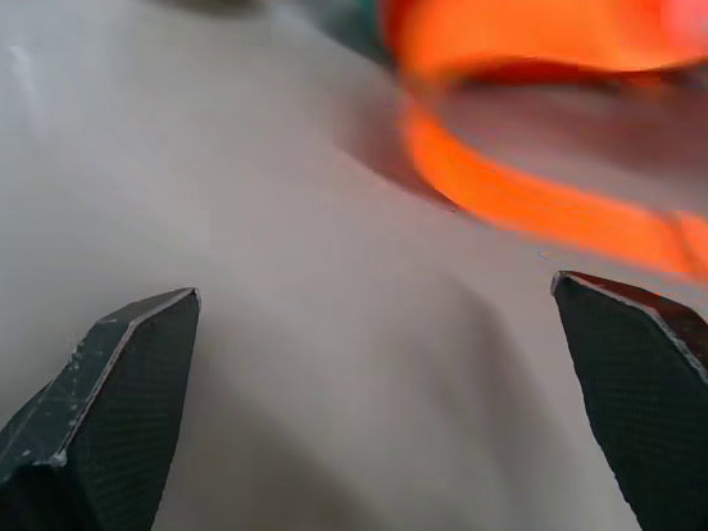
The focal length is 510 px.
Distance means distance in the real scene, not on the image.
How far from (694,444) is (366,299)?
72 mm

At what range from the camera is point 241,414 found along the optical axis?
0.317ft

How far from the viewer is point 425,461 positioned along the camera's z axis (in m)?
0.100

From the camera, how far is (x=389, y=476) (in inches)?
3.82

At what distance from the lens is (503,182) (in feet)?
0.545

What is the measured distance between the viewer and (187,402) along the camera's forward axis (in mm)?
95

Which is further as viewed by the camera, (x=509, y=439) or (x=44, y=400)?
(x=509, y=439)

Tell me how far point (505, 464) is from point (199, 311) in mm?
68

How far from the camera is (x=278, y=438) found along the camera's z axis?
0.096 meters

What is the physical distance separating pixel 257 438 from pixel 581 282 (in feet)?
0.220

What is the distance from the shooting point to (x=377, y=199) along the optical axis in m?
0.147

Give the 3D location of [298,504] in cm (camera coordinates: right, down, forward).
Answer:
(-1.0, 4.4, 9.1)

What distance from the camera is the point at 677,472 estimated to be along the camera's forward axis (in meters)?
0.066

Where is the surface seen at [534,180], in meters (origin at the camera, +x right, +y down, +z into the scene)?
(0.060, -0.029, 0.173)

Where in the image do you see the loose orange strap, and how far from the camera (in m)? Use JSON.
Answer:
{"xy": [550, 208], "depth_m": 0.165}

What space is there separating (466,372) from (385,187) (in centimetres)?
6.2

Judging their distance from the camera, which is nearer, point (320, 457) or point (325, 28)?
point (320, 457)
